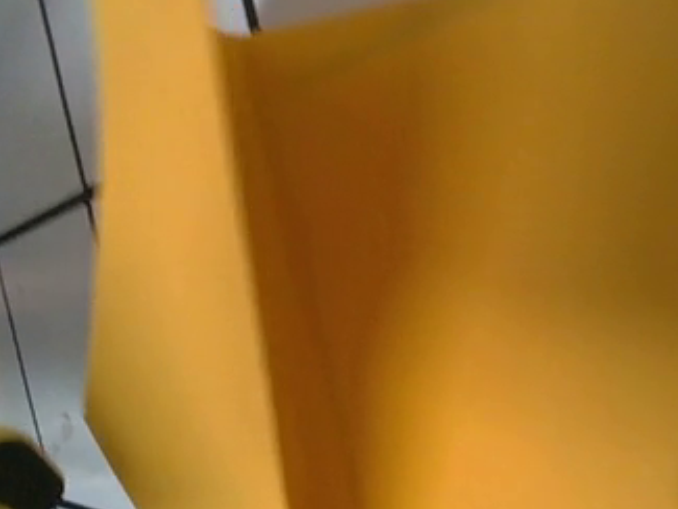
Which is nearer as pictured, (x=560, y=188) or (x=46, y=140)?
(x=560, y=188)

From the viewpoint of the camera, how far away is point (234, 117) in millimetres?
161

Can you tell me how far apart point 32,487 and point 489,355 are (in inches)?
3.74

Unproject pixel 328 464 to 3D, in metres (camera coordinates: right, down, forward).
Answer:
(-0.002, 0.042, 0.165)

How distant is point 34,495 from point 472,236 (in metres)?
0.101

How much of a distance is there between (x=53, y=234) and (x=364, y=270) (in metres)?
0.153

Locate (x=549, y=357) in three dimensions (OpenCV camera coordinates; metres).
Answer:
(0.030, 0.015, 0.116)

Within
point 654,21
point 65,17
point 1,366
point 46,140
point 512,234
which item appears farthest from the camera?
point 1,366

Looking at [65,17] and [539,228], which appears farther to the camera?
[65,17]

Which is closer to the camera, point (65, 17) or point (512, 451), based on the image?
point (512, 451)

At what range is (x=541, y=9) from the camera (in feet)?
0.355

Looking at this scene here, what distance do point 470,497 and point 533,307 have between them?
38 mm

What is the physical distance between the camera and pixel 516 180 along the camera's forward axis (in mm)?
116

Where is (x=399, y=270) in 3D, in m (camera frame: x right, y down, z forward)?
(0.010, 0.003, 0.139)

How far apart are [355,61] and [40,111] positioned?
0.149 meters

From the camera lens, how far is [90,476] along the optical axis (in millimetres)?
282

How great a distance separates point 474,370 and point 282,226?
53 mm

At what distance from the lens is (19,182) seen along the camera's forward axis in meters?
0.283

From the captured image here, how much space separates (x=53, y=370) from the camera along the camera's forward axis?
11.50 inches

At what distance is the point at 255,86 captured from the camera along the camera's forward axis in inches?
6.39

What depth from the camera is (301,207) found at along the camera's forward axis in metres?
0.158

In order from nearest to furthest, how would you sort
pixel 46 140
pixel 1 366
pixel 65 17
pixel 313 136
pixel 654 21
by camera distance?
pixel 654 21
pixel 313 136
pixel 65 17
pixel 46 140
pixel 1 366

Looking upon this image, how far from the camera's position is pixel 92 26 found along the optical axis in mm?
217
